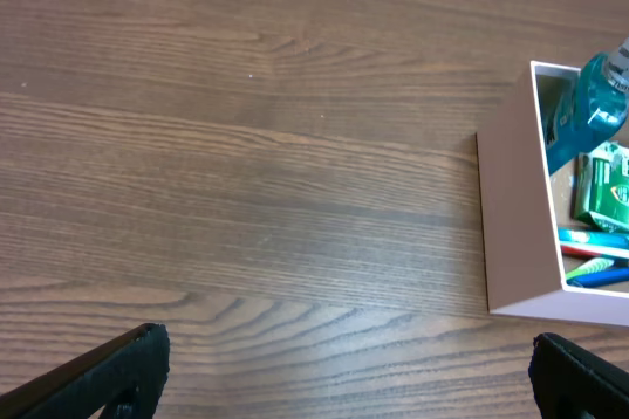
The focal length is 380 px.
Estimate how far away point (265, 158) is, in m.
0.35
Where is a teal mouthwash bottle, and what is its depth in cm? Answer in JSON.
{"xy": [587, 117], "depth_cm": 25.4}
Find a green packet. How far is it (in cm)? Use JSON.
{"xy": [610, 167], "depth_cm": 36.2}
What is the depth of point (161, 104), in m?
0.36
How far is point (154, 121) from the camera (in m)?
0.35
